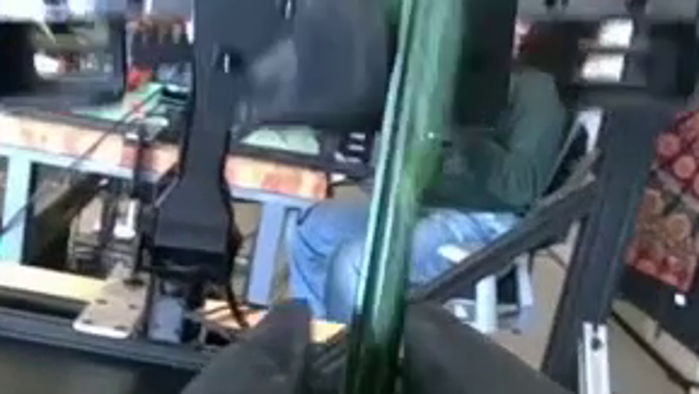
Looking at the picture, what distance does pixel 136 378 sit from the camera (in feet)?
2.186

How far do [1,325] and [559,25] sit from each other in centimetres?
63.5

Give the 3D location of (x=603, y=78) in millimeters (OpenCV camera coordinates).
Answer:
(65, -30, 207)

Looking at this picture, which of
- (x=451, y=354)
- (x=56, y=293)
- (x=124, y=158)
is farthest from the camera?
(x=124, y=158)

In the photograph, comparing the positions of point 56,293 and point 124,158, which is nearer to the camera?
point 56,293

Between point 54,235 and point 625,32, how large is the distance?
2067 mm

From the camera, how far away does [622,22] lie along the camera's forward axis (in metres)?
0.200

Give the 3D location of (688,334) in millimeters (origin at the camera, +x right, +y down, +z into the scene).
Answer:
(1363, 559, 3263)

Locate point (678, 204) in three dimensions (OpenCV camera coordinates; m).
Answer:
(1.420, 0.032, 3.507)

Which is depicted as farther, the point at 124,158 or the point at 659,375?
the point at 659,375

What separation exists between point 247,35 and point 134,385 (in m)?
0.548

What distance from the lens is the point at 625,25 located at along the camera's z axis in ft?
0.657

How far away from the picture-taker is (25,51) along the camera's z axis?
0.192m

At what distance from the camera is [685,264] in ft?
11.065

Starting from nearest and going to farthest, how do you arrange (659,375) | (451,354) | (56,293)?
1. (451,354)
2. (56,293)
3. (659,375)

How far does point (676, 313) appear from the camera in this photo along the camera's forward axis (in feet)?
11.100

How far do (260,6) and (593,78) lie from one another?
0.305 feet

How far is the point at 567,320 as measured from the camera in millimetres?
712

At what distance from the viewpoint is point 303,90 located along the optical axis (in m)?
0.146

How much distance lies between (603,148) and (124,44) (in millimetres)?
558

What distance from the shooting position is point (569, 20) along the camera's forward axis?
0.657ft

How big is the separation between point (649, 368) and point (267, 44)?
346.7 cm

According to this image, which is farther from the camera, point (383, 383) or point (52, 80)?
point (52, 80)
